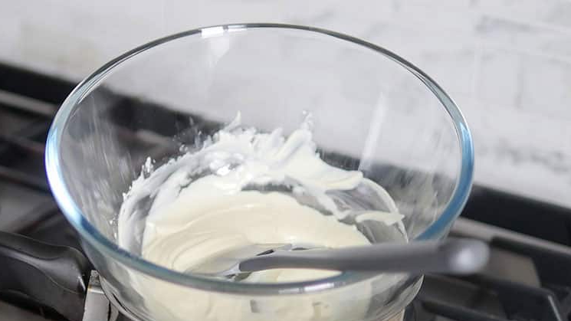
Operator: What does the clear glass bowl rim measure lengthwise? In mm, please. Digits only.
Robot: 208
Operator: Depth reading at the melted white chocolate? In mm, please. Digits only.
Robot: 959
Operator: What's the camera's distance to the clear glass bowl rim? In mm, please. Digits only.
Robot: 786
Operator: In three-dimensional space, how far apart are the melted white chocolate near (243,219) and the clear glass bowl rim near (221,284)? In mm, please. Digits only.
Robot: 177
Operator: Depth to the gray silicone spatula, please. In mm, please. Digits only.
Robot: 785
